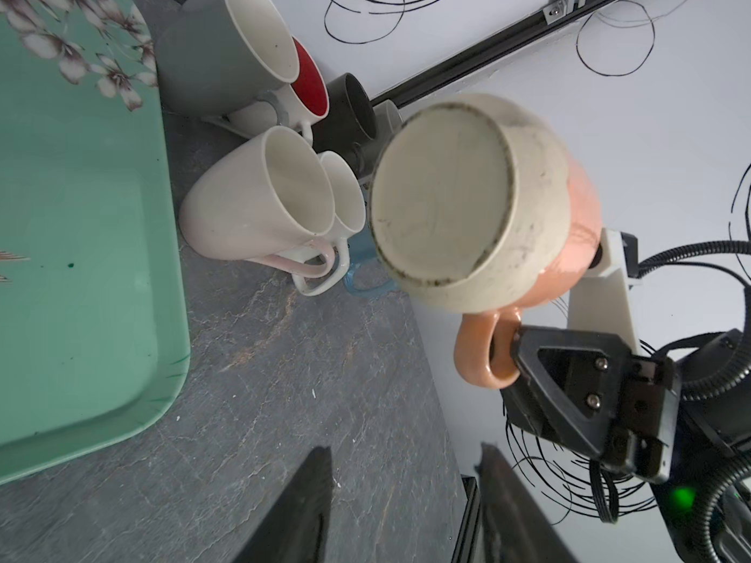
1. Does the ray from the fingers go within 5 centimeters of the white mug at pixel (x=257, y=207)? Reply YES or NO.
NO
2. In which lateral direction, left or right, does the green tray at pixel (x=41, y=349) sit relative to the gripper?
left
3. How far from the tips of my gripper is the handle at pixel (x=487, y=368)? I need it in centimeters.
about 9.2 centimeters
4. What is the depth gap between the gripper fingertips and the white mug at pixel (x=257, y=207), along the approach direction only? I need it in centimeters.
about 17.6 centimeters
5. Along the approach vector, what's the offset from the TCP to the green tray? I need it in centimeters.
about 8.3 centimeters
